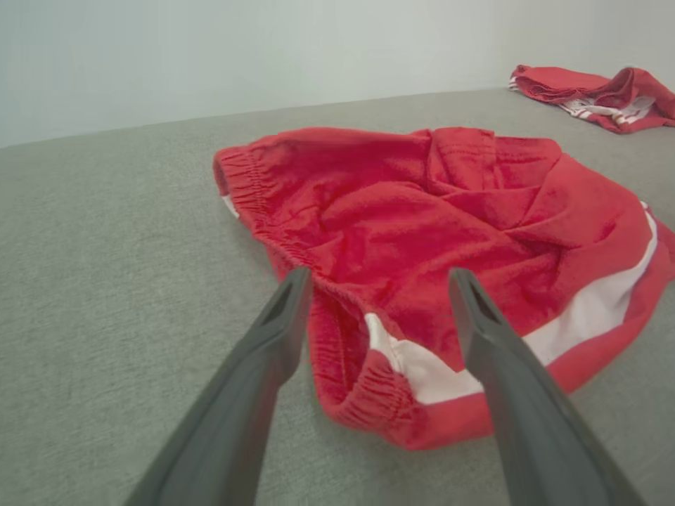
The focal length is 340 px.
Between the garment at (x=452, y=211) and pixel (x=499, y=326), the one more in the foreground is pixel (x=499, y=326).
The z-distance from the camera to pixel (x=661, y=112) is 0.422 meters.
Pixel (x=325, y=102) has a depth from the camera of 0.639 meters.
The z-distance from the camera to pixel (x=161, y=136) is 0.349 meters.
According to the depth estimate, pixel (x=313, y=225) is 0.205 meters from the camera.
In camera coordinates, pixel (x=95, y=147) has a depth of 0.334 meters.
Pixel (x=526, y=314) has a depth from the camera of 0.176 meters.
